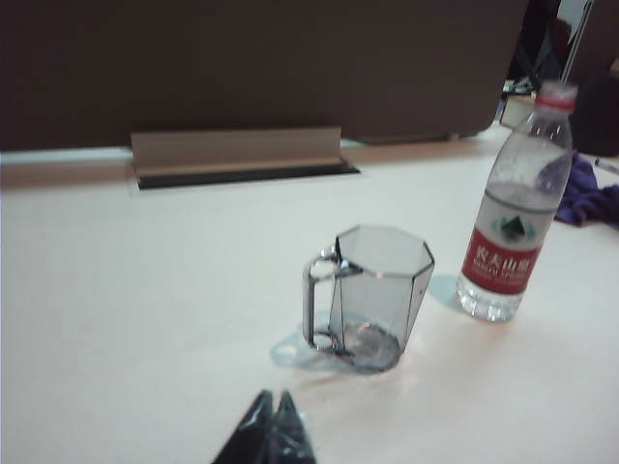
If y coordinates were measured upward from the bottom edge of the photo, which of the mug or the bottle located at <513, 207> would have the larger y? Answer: The bottle
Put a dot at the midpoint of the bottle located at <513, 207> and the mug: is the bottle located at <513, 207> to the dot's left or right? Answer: Right
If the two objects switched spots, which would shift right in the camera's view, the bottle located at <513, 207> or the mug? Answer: The mug
